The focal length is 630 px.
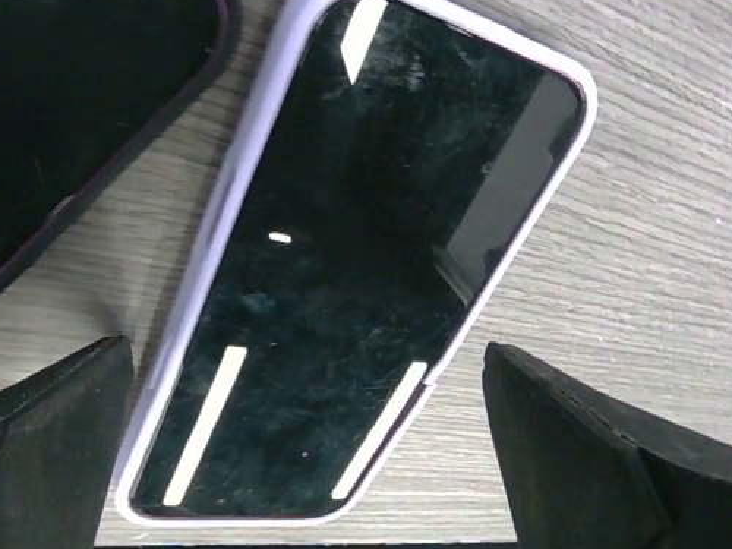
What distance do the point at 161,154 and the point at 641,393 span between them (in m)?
0.20

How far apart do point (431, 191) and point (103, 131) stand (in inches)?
2.78

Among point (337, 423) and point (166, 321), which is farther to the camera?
point (337, 423)

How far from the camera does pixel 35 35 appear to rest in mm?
99

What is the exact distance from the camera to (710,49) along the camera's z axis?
162 millimetres

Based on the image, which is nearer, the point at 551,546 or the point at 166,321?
the point at 551,546

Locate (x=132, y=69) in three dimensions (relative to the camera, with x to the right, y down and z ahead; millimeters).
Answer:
(-41, -36, 107)

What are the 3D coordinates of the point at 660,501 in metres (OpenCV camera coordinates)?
(0.034, 0.026, 0.075)

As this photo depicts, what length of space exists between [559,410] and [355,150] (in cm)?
6.4

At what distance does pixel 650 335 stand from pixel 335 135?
0.484 ft

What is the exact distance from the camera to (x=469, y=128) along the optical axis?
0.14 m

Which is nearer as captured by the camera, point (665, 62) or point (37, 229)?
point (37, 229)

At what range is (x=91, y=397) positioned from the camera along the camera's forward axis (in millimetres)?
118

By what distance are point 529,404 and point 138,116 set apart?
8.9cm

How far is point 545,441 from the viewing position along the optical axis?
0.364 ft

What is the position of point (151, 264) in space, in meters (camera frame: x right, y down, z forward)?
(-0.049, -0.002, 0.140)

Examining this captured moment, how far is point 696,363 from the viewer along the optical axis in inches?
9.56

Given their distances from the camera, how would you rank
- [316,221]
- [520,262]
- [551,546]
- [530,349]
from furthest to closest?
[530,349]
[520,262]
[316,221]
[551,546]

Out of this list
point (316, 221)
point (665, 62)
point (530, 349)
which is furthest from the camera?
point (530, 349)

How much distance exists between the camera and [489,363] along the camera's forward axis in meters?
0.14

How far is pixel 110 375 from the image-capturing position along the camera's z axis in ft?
0.42

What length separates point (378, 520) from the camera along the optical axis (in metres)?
0.23

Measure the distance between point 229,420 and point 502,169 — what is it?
9.2 centimetres
